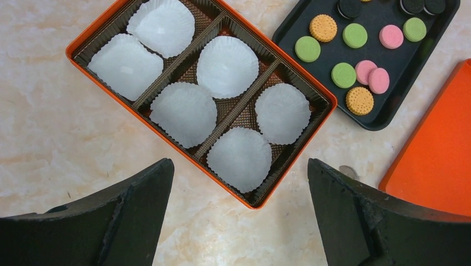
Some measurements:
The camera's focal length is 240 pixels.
Query: Sliding the camera sideways to centre the orange cookie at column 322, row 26, which way should it move, right or left?
Result: right
Query: Turning the picture 90 degrees anticlockwise into portrait, which half would hold the orange cookie, the top or bottom?
Result: top
